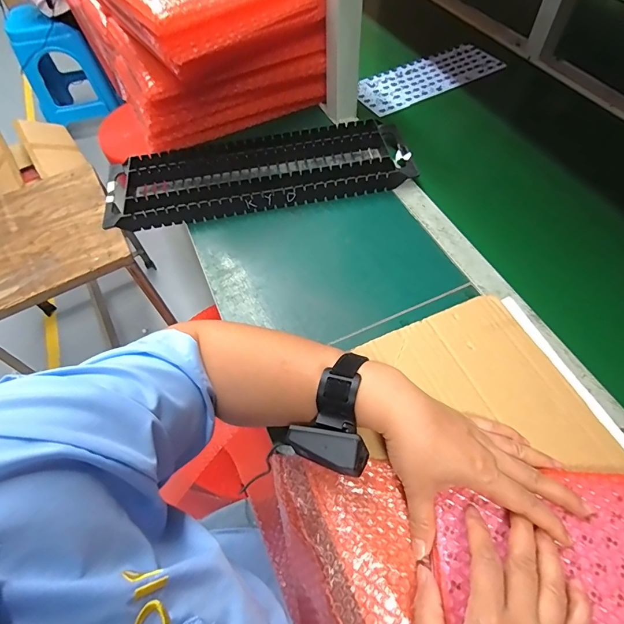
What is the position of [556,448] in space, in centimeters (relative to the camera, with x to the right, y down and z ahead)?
(23.6, 13.1, 37.3)

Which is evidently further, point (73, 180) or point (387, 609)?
point (73, 180)

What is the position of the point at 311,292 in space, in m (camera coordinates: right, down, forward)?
(0.000, -0.025, 0.495)

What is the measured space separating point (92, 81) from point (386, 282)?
2.172 meters

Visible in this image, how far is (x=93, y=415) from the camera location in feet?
0.797

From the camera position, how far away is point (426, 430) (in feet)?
1.033

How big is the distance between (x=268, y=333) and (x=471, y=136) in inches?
28.38

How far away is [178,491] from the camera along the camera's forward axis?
0.803 metres

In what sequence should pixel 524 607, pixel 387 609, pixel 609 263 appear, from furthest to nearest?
pixel 609 263 > pixel 387 609 > pixel 524 607

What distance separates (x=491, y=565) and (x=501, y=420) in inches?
5.65

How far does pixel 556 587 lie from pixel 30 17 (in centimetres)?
238.4

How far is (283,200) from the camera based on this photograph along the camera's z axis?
0.569m

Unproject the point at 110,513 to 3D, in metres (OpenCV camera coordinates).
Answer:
(-0.115, 0.115, 0.220)

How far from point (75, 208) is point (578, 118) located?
1.201 metres

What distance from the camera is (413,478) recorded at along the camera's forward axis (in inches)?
12.58

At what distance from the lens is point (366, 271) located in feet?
1.690

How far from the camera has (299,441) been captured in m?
0.340

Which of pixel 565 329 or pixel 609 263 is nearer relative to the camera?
pixel 609 263

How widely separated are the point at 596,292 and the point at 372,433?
0.680 m

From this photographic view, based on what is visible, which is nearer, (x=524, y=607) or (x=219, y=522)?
(x=524, y=607)

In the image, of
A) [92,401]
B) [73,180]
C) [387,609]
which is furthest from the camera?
[73,180]

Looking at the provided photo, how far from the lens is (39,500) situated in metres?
0.187

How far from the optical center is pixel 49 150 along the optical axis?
4.794ft
